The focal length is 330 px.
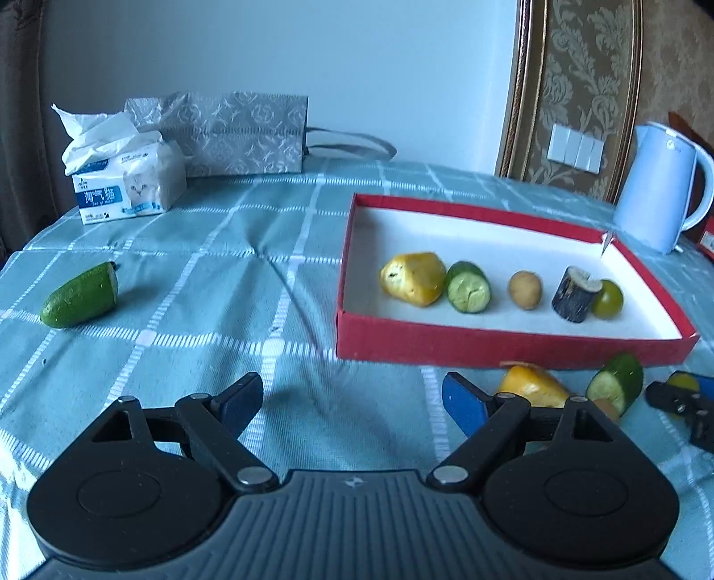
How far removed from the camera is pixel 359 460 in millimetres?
137

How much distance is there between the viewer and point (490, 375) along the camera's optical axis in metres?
0.183

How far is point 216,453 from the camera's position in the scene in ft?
0.216

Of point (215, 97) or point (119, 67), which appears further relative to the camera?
point (119, 67)

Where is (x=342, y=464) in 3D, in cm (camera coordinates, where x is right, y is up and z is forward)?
(-0.5, -7.4, 13.5)

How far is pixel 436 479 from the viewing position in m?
0.059

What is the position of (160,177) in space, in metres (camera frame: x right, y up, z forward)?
(-0.220, 0.136, 0.317)

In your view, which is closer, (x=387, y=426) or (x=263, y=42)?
(x=387, y=426)

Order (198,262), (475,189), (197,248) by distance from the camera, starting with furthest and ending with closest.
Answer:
1. (475,189)
2. (197,248)
3. (198,262)

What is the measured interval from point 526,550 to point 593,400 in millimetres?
162

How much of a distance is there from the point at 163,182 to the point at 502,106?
2.210 ft

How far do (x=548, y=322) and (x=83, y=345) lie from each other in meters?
0.340

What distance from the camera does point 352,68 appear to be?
1.934 feet

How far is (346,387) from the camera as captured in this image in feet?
0.565

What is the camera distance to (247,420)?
120 mm

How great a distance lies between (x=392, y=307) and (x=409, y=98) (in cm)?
60.3

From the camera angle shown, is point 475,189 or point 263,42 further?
point 263,42

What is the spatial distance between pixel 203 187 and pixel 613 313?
0.500 m

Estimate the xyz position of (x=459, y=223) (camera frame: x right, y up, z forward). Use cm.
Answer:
(10.9, 7.6, 32.6)

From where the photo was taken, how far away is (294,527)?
0.150ft

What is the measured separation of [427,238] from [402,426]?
0.207m

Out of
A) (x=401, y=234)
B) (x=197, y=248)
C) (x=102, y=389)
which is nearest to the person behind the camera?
(x=102, y=389)

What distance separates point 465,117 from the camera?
648 millimetres
